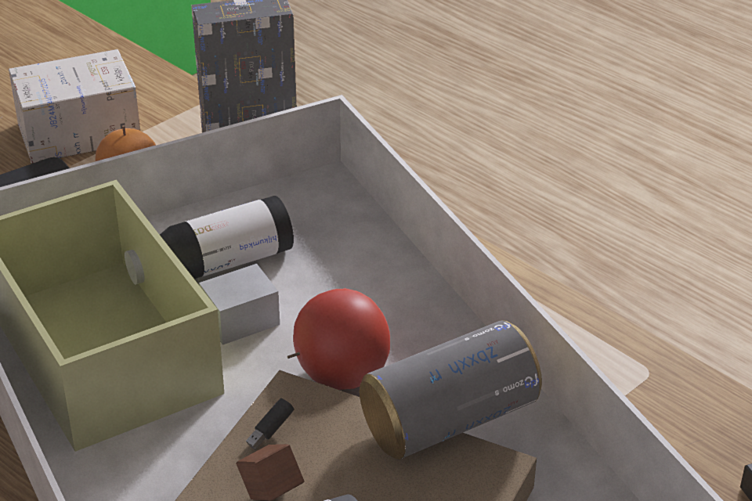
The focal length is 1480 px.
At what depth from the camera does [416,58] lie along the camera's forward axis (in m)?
3.43

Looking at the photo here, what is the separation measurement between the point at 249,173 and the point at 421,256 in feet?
0.64

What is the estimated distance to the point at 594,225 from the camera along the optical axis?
292.4cm

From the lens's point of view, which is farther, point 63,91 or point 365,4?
point 365,4

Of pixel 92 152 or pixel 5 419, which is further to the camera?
pixel 92 152

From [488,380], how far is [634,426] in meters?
0.11

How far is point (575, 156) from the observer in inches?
122.62

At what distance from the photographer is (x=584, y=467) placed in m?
1.12

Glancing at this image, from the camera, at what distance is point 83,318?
125.3 centimetres

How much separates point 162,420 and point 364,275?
0.792 feet

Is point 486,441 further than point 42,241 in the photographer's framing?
No

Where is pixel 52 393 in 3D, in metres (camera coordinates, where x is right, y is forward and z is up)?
(-0.250, 1.141, -0.110)

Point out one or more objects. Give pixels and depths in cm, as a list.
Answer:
- block (243, 302): 121.8 cm
- plug (270, 423): 108.9 cm

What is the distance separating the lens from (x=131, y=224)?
124.7 cm

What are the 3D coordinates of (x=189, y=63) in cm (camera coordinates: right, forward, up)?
(-42.1, 334.4, 42.3)

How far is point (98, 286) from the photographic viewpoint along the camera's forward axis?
1288 millimetres

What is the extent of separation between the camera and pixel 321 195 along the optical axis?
1400mm

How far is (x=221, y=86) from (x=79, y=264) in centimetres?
21.9
